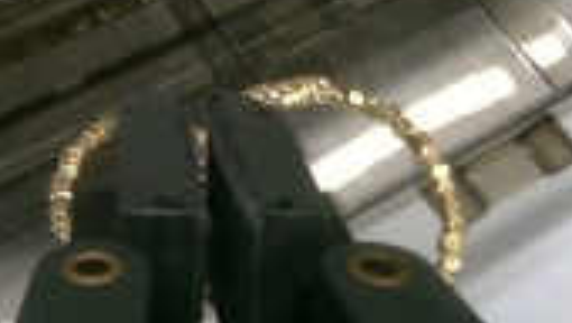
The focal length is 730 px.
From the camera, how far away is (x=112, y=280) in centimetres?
7.0

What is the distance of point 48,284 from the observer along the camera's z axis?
68 mm

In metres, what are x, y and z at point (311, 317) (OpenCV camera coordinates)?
(0.002, 0.016, 0.080)

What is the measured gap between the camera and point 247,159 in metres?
0.089

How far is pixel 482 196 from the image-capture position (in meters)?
0.162

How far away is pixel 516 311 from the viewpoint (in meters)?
0.244

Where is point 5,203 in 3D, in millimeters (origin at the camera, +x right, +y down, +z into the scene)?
(-79, 13, 198)

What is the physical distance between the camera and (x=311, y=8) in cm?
21.5

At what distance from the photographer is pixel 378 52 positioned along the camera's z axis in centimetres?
27.2

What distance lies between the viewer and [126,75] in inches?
7.25

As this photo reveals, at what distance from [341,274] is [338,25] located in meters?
0.169

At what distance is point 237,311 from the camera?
3.41 inches

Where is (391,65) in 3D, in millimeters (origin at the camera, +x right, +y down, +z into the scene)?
(36, -35, 274)
